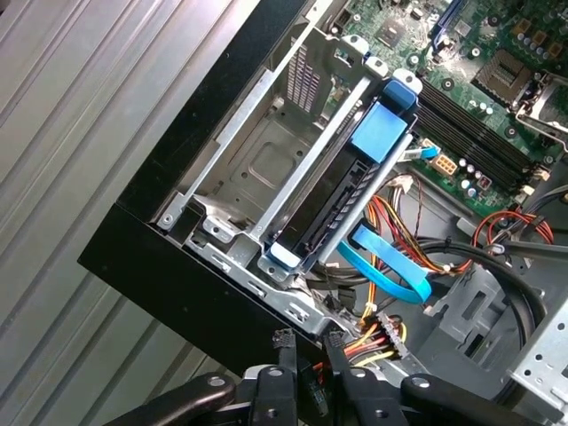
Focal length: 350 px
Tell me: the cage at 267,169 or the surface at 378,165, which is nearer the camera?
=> The surface at 378,165
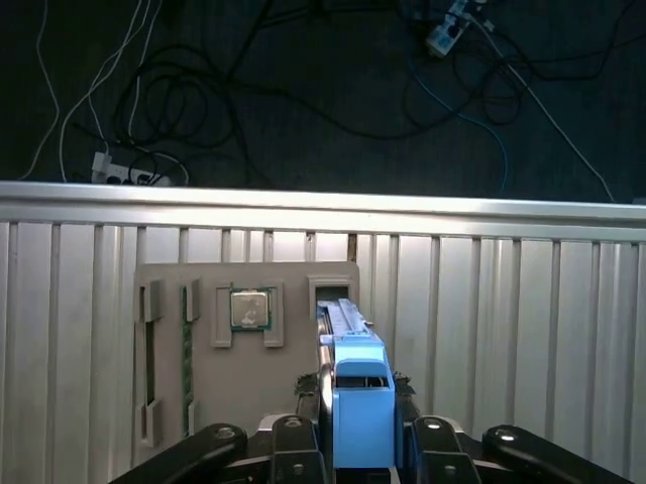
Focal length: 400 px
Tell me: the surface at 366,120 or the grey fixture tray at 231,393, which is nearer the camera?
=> The grey fixture tray at 231,393
